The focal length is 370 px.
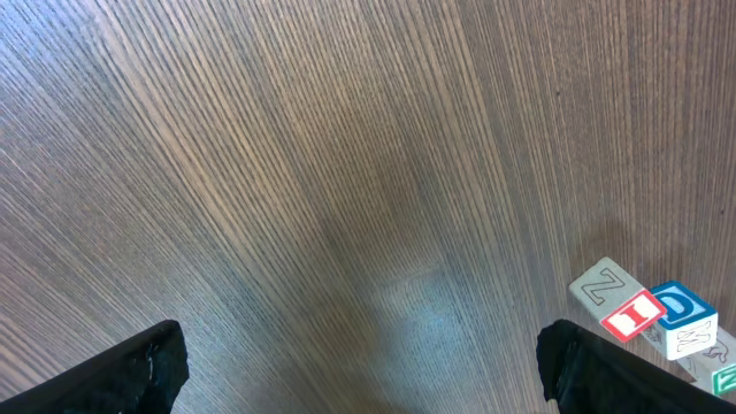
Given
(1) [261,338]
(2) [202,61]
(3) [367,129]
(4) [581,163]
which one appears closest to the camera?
(2) [202,61]

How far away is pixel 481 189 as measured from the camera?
187mm

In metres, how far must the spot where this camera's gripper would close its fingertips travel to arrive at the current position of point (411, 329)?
0.140

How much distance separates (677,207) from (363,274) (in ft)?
0.594

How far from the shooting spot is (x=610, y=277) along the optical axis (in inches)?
8.32

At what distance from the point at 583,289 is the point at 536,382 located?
3.66 inches

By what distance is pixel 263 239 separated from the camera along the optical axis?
18.6 cm

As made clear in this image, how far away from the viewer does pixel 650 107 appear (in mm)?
177

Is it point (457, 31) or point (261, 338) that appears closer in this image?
point (457, 31)

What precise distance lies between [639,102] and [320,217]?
163mm

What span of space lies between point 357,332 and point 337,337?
1.2 centimetres

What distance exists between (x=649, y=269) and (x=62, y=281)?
12.92 inches

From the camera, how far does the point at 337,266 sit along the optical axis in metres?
0.199

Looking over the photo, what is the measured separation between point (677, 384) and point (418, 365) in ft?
0.645

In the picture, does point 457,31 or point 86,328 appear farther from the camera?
point 86,328

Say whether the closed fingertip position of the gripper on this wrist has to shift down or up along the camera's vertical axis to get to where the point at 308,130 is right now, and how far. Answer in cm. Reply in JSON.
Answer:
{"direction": "up", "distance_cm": 6.8}

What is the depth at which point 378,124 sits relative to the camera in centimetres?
16.6

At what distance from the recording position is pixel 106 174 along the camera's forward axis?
0.528ft

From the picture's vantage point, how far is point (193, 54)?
14.4 centimetres

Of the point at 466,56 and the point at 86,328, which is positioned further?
the point at 86,328

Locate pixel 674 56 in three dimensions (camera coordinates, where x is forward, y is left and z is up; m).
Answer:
(0.167, -0.138, 0.068)

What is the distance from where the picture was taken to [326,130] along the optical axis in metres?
0.164

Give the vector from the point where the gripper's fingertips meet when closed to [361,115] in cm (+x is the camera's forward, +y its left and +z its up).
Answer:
(6.8, 0.3, 7.4)

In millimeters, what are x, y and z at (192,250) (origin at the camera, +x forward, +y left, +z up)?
(183, 87, -21)

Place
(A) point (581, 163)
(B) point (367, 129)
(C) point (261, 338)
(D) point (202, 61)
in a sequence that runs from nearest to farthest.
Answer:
(D) point (202, 61)
(B) point (367, 129)
(A) point (581, 163)
(C) point (261, 338)

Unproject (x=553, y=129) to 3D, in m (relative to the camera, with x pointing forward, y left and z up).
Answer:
(0.177, -0.087, 0.037)

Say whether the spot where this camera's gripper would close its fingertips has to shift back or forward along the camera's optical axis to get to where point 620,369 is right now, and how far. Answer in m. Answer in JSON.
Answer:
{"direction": "back", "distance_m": 0.026}
